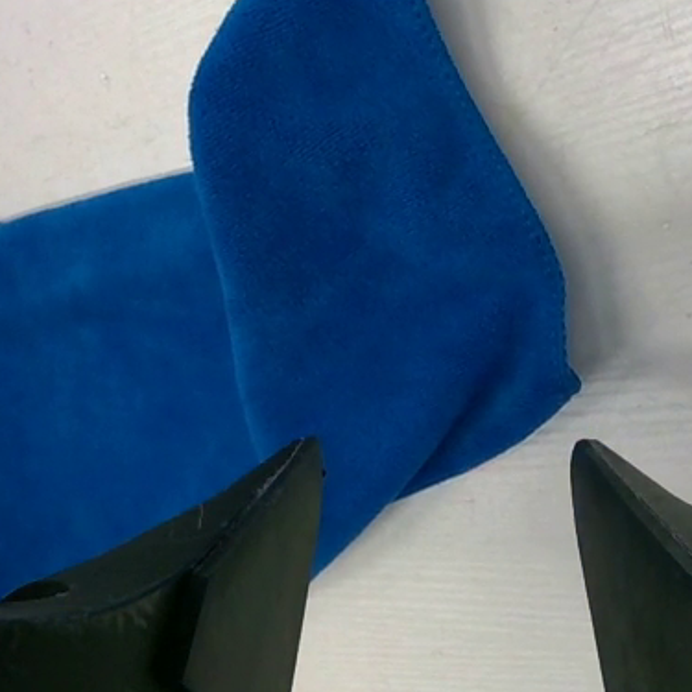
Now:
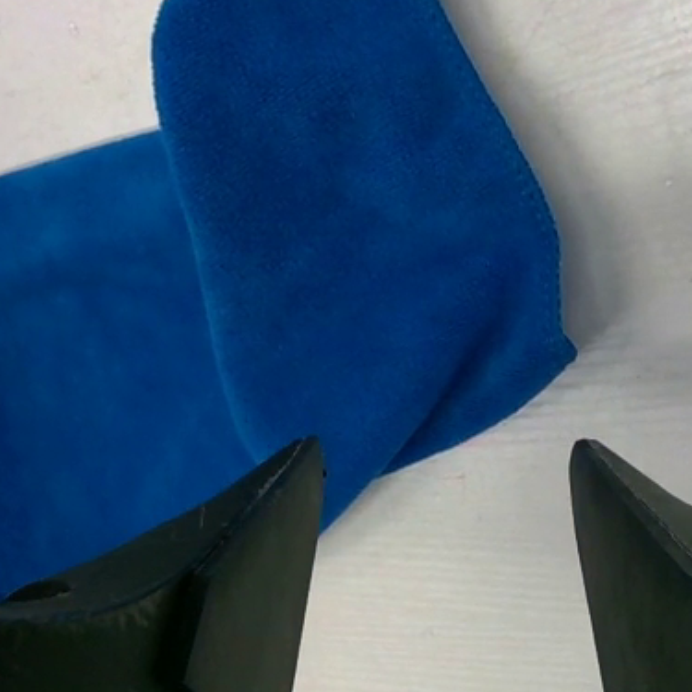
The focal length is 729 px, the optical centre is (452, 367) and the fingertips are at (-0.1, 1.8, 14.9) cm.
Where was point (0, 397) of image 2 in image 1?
[18, 426]
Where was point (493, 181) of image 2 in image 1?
[502, 226]
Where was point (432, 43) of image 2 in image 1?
[446, 99]
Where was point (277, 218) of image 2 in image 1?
[301, 259]
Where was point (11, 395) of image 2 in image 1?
[30, 424]
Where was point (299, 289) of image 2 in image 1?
[319, 325]
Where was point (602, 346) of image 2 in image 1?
[605, 377]
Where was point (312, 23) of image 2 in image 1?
[336, 81]
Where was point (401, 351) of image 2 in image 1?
[415, 383]
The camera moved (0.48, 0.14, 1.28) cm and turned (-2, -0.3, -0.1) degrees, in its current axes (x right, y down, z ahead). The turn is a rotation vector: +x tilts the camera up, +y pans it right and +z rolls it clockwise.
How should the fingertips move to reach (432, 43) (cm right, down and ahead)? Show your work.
Match in image 1: (446, 99)
Lens distortion: small
Without the rotation = (446, 99) rotated by (2, 0.3, 0.1) degrees = (450, 70)
Shift in y = 70 − 43 = 27 px
Pixels from centre = 70 − 367 = -297 px
Depth = (focal length × move down − pixels from centre × move ahead) / shift = (729 × 0.14 − (-297) × 1.28) / 27 = (102.06 − (-380.16)) / 27 = 482.22 / 27 = 17.9 cm
Right of the camera = (x − centre x) × depth / focal length = (432 − 452) × 17.9 / 729 = -0.5 cm
Down from the camera = (y − centre y) × depth / focal length = (43 − 367) × 17.9 / 729 = -8.0 cm
Offset = (right, down, depth) − fingertips = (-0.5, -8.0, 17.9) − (-0.1, 1.8, 14.9) = (-0.4, -9.8, 3.0) cm
If I closed now, would that point be between the fingertips? no
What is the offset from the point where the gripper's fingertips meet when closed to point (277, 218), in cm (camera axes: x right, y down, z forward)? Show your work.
Match in image 1: (301, 259)
Lens distortion: small
Without the rotation = (301, 259) rotated by (2, 0.3, 0.1) degrees = (304, 233)
Shift in x = 304 − 277 = 27 px
Pixels from centre = 304 − 452 = -148 px
Depth = (focal length × move right − pixels from centre × move ahead) / shift = (729 × 0.48 − (-148) × 1.28) / 27 = (349.92 − (-189.44)) / 27 = 539.36 / 27 = 20.0 cm
Right of the camera = (x − centre x) × depth / focal length = (277 − 452) × 20.0 / 729 = -4.8 cm
Down from the camera = (y − centre y) × depth / focal length = (218 − 367) × 20.0 / 729 = -4.1 cm
Offset = (right, down, depth) − fingertips = (-4.8, -4.1, 20.0) − (-0.1, 1.8, 14.9) = (-4.7, -5.9, 5.1) cm
If I closed now, would that point be between the fingertips? no
